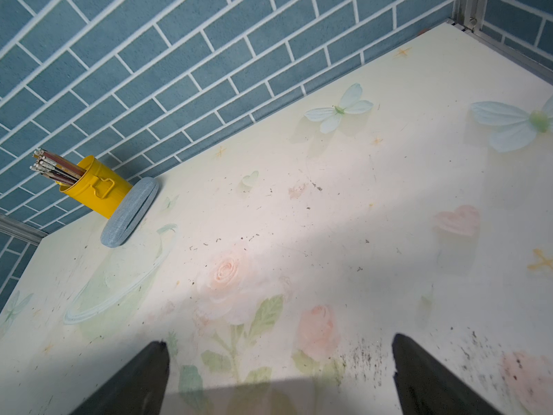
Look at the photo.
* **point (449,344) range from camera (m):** 0.194
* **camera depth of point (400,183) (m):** 0.293
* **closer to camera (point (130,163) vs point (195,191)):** point (195,191)
